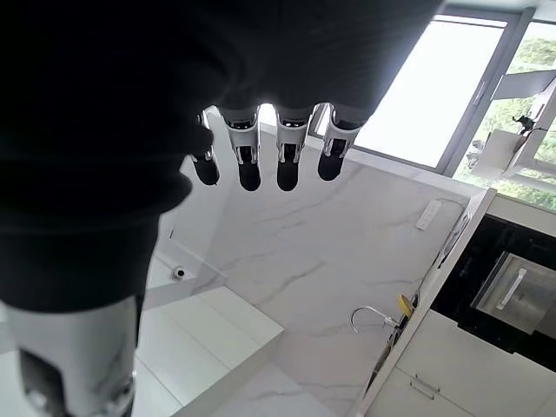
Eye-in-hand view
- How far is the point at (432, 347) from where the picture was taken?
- I'd estimate 146.1 centimeters.
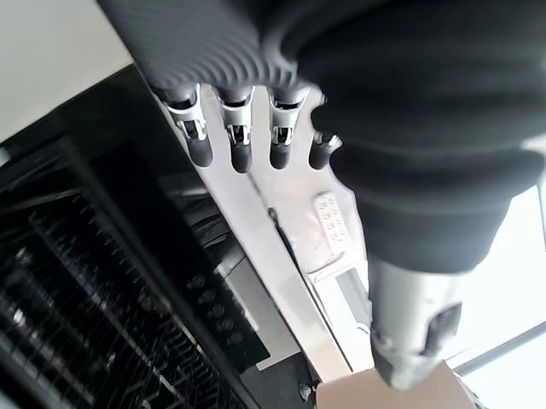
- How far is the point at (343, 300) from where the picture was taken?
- I'd estimate 95.7 centimeters.
